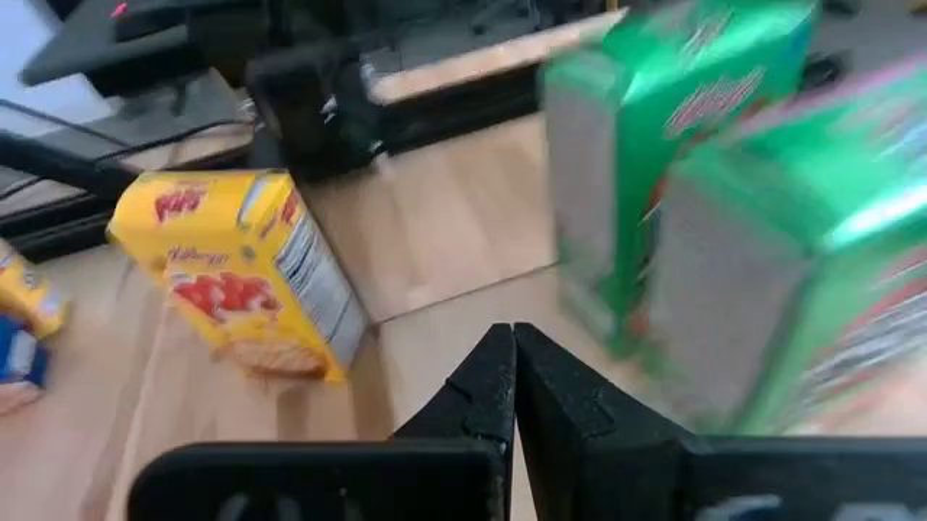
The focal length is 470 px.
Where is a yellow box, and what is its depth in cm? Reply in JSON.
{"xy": [217, 230], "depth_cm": 19.7}
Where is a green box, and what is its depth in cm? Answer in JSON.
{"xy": [787, 297], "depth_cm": 9.0}
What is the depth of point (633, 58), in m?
0.130
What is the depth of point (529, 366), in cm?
8.4
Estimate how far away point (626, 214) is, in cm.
14.9
